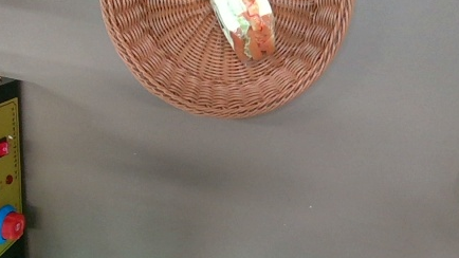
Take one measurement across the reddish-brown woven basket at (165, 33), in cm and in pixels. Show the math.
Real size: about 28.9 cm
Edges: (104, 14), (350, 14)
Size in pixels = 350 - 104 = 246 px
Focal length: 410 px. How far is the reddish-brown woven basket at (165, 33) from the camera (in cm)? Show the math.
Distance from the camera = focal length * real size / size in pixels = 410 * 28.9 / 246 = 48.2 cm
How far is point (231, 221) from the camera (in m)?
0.647
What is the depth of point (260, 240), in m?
0.657
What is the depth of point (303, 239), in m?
0.649
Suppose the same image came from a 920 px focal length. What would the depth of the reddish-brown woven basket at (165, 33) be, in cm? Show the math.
Distance from the camera = focal length * real size / size in pixels = 920 * 28.9 / 246 = 108.1 cm
